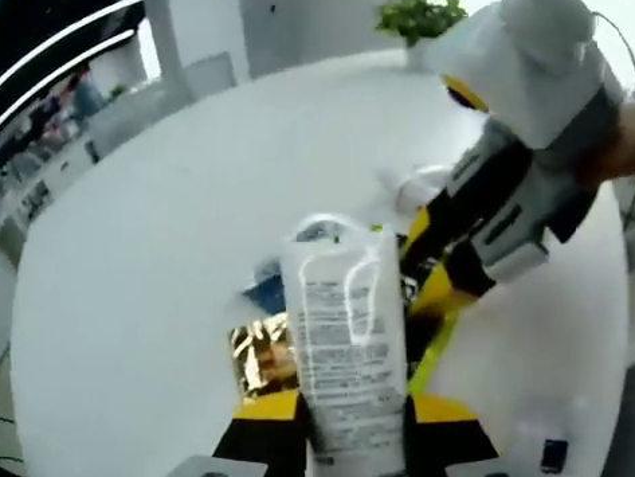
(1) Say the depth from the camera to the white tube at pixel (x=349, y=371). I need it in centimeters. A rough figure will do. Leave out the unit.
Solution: 10
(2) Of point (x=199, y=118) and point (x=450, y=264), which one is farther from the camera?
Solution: point (x=199, y=118)
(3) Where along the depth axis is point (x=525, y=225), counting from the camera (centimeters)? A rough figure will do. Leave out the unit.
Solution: 10
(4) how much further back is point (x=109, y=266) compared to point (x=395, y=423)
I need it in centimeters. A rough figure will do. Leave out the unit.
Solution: 20
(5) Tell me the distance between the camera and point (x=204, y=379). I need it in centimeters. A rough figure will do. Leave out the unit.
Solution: 17
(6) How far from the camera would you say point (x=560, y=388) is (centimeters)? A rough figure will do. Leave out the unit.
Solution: 12
